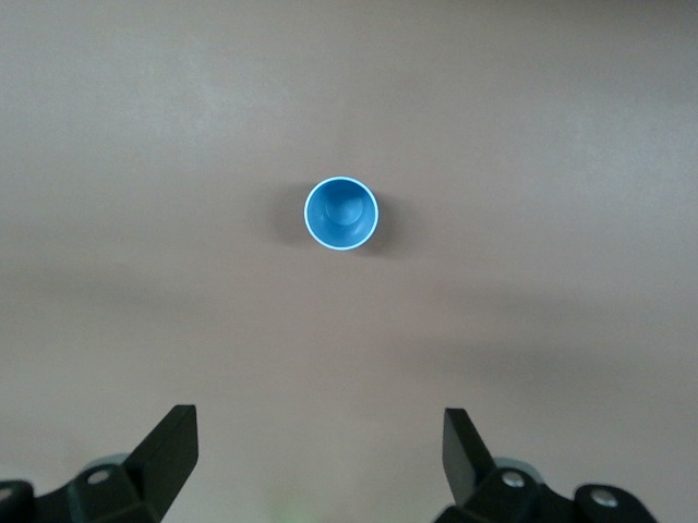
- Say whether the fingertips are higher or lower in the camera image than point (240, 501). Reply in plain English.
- In the camera image, the fingertips appear higher than point (240, 501).
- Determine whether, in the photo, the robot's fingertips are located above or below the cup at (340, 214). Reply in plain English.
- The robot's fingertips appear below the cup at (340, 214) in the photo.
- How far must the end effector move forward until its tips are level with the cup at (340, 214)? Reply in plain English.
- In the pointing direction, the distance still to close between the jaws and the cup at (340, 214) is 0.401m.
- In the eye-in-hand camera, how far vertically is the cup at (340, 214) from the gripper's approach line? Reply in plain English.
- In the tool frame, the cup at (340, 214)'s up/down displacement from the approach line is 0.078m up.
